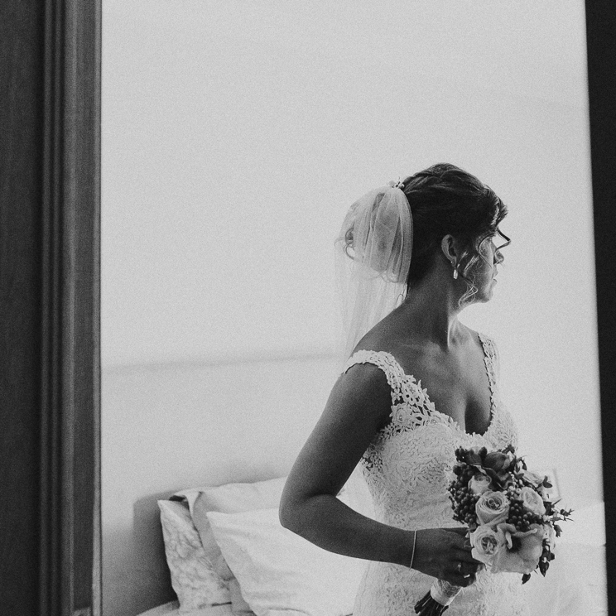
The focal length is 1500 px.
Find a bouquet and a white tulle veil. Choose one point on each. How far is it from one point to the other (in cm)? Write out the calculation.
Bouquet: pixel (499, 520), depth ≈ 225.7 cm
White tulle veil: pixel (372, 261), depth ≈ 274.4 cm
Difference across the image ≈ 42.3 cm
Depth difference = 274.4 − 225.7 = 48.7 cm
Total distance = √(difference across the image² + depth difference²) = √(42.3² + 48.7²) = 64.5 cm
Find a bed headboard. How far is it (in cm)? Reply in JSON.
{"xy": [192, 449], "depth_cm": 426.6}
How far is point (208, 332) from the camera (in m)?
4.470
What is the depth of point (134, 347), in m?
4.234
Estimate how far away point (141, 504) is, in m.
4.074
